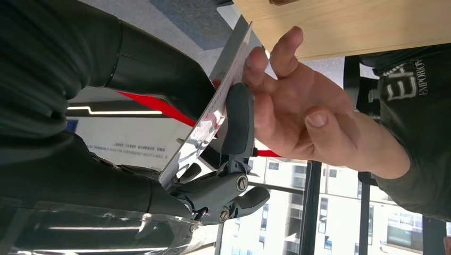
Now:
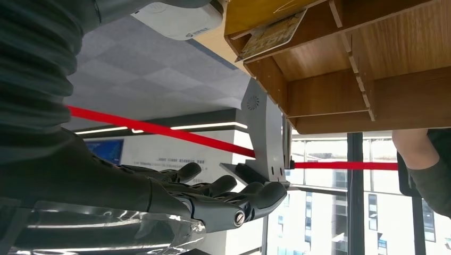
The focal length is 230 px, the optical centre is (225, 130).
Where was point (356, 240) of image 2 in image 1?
[307, 240]
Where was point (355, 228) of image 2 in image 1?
[308, 229]
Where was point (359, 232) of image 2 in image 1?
[311, 233]
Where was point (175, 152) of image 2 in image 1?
[134, 138]
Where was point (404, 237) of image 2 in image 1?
[349, 240]
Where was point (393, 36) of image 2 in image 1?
out of view
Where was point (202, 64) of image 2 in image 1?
[173, 40]
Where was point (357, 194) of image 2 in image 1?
[312, 196]
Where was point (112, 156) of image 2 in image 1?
hidden
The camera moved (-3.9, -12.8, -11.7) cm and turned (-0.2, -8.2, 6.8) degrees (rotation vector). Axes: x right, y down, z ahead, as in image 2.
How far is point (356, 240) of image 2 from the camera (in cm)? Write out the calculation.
Match in image 1: (307, 240)
Lens distortion: small
With the camera's turn undone = (307, 240) rotated by (0.2, 8.2, -6.8) degrees = (360, 233)
Disparity in y = 233 - 240 = -7 px, too small to triangulate
Estimated depth ≈ 274.1 cm
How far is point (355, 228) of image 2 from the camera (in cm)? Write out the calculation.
Match in image 1: (308, 229)
Lens distortion: small
With the camera's turn undone = (308, 229) rotated by (0.2, 8.2, -6.8) degrees = (360, 222)
Disparity in y = 222 - 228 = -6 px, too small to triangulate
Estimated depth ≈ 276.1 cm
